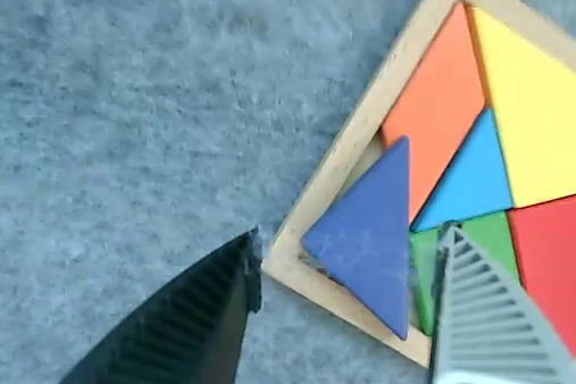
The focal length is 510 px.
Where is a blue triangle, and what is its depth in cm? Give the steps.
Location: (357, 239)
Edge pixels: (302, 238), (407, 238)
Size in pixels = 407 - 302 = 105 px
Physical size ~ 3.4 cm
Distance = focal length * physical size / size in pixels = 510 * 3.4 / 105 = 16.5 cm
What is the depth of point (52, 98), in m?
0.17
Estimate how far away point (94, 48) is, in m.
0.17
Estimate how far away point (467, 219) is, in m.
0.17
